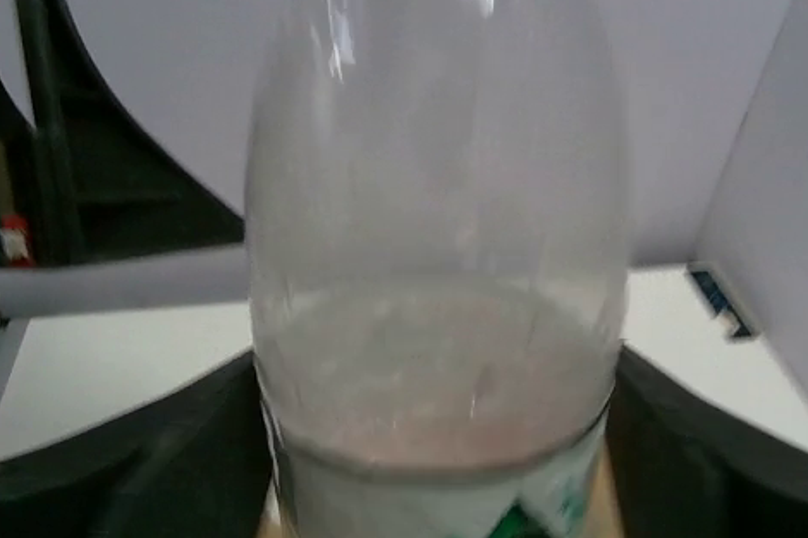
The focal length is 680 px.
The separation between the fingertips and the bottle at (447, 348) measures 1.1 inches.
